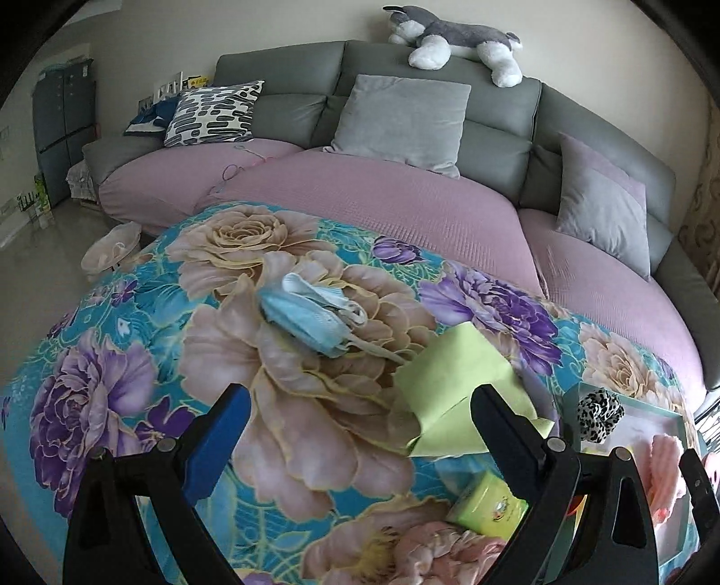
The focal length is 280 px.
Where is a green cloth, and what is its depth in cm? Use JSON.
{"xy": [438, 382], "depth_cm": 15.5}
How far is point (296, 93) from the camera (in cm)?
87.7
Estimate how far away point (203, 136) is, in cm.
77.4
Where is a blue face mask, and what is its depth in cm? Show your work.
Position in the image: (318, 315)
Opposite edges: (272, 284), (388, 358)
Size in pixels = √((388 − 272)² + (358 − 284)²) = 138 px
Actual size ≈ 12.2 cm
Depth = focal length × actual size / size in pixels = 280 × 12.2 / 138 = 24.8 cm
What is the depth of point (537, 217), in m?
0.70
